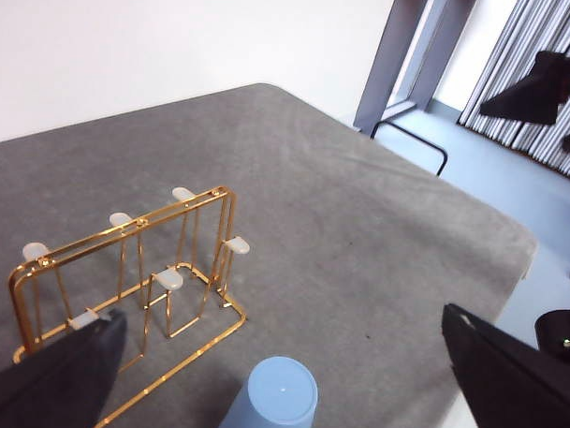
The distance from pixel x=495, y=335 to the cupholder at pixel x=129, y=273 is 0.542 m.
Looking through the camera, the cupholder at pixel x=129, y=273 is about 0.573 m away.
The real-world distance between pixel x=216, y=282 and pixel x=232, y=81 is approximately 0.670 m.
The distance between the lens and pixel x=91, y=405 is 0.104 m.
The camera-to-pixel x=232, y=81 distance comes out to 1.097 m.
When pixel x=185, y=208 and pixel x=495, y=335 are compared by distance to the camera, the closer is pixel x=495, y=335.
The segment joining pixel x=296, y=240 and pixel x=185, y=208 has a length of 0.303 m.
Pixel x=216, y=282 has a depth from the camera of 0.591 m.
